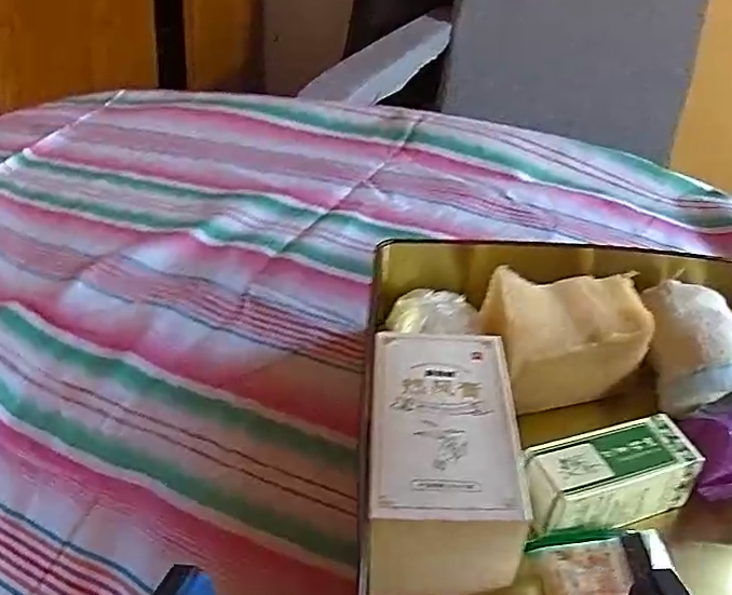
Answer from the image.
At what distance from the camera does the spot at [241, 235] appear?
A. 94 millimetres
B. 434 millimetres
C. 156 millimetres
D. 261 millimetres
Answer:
B
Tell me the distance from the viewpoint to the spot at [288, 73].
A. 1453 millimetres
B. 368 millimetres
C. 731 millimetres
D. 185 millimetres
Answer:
A
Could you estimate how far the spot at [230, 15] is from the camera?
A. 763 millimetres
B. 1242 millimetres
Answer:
B
